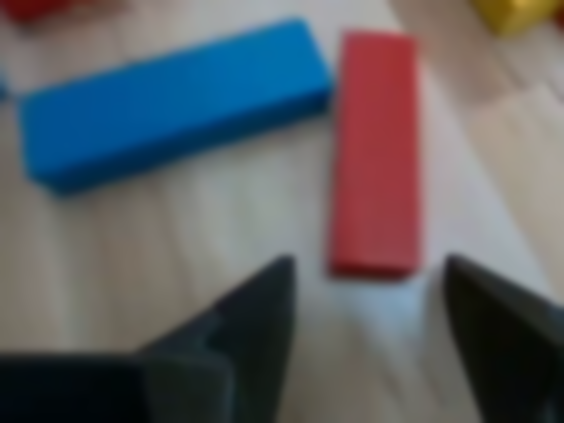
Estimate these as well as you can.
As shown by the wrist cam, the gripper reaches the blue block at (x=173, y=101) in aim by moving up.
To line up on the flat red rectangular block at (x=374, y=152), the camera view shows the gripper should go up.
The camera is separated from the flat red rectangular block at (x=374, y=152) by 4.5in.
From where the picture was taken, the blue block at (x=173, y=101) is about 4.6in away.
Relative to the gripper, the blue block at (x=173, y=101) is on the left.
